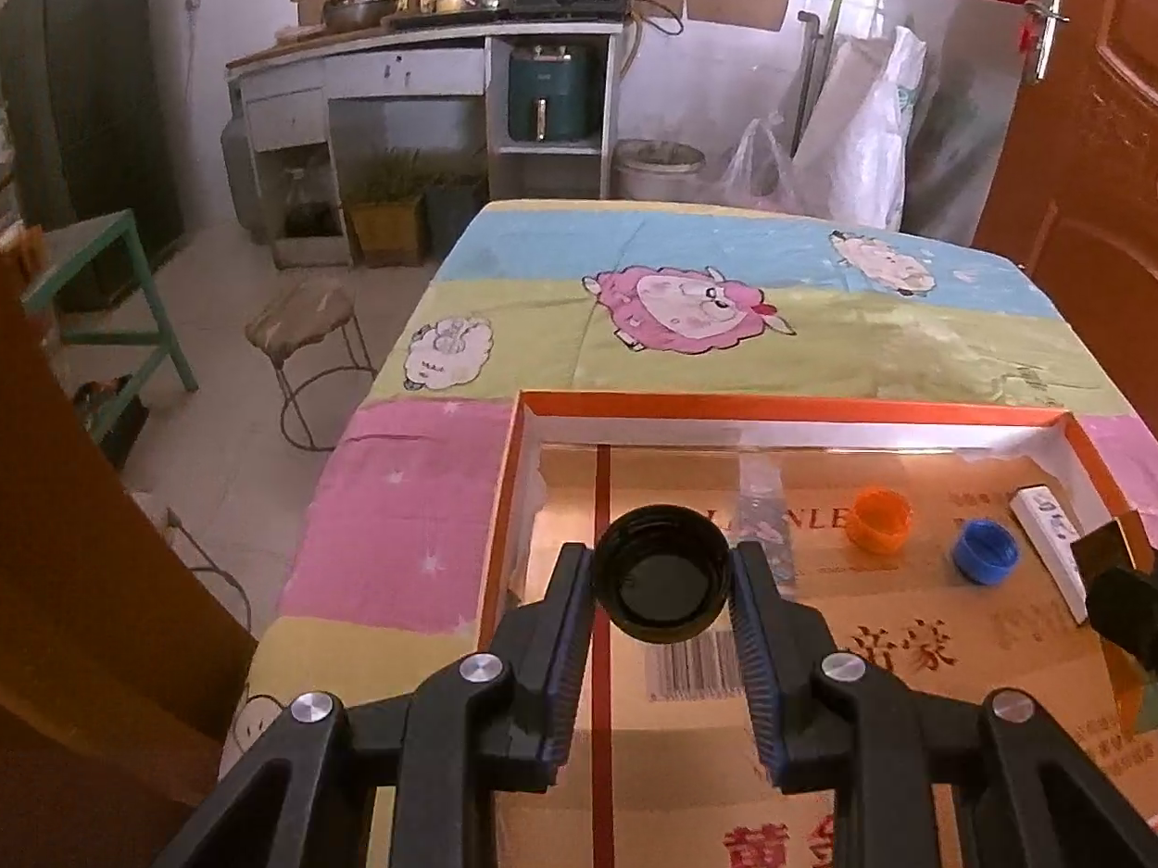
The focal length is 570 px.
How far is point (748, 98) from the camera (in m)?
1.72
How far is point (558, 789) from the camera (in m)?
0.15
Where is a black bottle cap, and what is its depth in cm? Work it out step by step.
Location: (666, 585)
Endpoints: (661, 505), (661, 644)
Size in the image = 644 - 505 = 139 px
Actual size: about 3.1 cm
Distance = focal length * actual size / size in the image = 570 * 3.1 / 139 = 12.7 cm
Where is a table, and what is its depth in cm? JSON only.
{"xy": [717, 284], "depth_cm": 39.0}
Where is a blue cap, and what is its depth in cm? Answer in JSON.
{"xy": [988, 548], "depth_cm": 21.8}
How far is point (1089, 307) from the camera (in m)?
0.64
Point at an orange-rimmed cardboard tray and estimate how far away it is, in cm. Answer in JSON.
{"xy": [791, 410], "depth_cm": 25.6}
